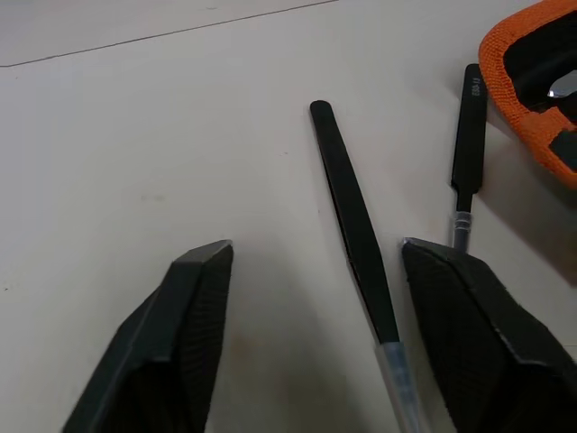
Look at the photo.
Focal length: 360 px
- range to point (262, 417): 81 millimeters.
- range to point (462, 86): 136 millimeters.
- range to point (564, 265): 98 millimeters.
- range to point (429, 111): 130 millimeters.
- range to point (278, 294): 97 millimeters.
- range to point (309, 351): 89 millimeters.
